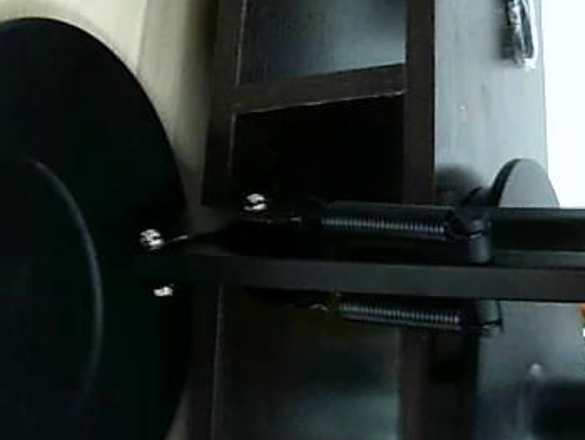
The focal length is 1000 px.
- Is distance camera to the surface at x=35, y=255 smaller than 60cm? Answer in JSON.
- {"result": true}
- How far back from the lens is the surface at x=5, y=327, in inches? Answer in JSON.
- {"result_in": 11.3}
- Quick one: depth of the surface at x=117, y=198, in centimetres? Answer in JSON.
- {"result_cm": 33.5}
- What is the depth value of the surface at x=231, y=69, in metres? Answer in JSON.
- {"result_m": 0.375}
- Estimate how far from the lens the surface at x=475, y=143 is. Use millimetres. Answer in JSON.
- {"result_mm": 358}
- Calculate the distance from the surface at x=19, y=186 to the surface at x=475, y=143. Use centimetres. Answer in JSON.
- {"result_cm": 16.3}
